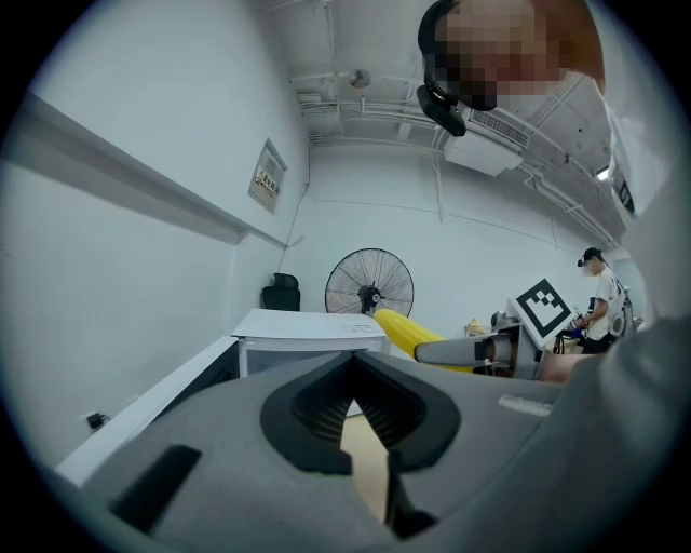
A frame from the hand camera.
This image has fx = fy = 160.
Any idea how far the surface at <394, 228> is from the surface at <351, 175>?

0.88m

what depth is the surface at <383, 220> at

1.84m

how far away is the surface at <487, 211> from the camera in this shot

1.77m

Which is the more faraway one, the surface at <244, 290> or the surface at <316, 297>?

the surface at <316, 297>

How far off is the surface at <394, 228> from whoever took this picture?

1.82m

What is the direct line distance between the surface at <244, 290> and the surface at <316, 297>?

0.80m

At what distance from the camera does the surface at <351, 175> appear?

1.89m

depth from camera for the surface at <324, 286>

1.81m

